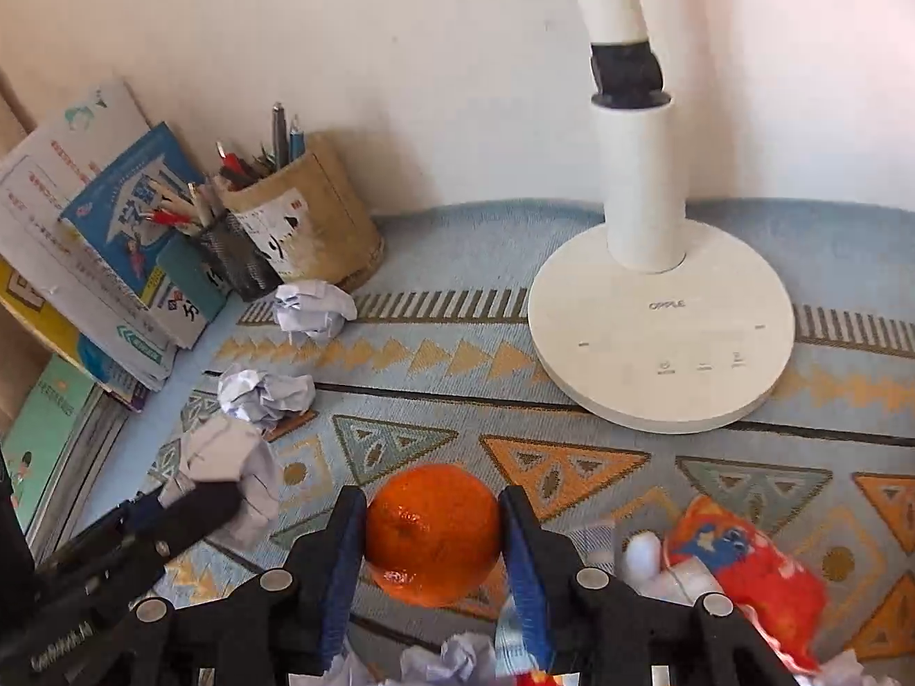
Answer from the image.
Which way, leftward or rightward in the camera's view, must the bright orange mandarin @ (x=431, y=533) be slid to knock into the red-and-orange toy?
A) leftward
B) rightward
B
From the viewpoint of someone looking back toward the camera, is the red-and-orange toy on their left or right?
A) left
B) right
A
